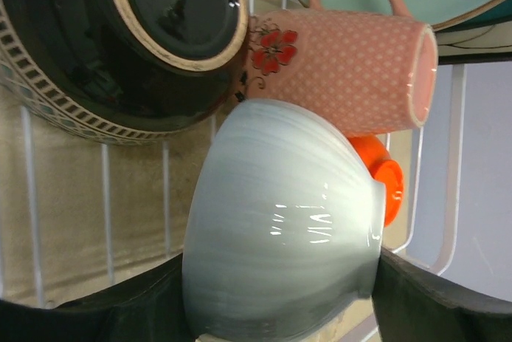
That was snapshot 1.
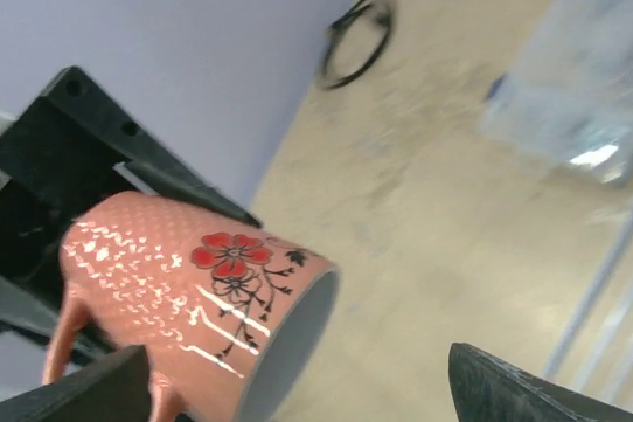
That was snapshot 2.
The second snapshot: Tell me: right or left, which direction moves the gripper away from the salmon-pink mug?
right
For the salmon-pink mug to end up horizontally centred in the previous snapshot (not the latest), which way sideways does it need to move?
left
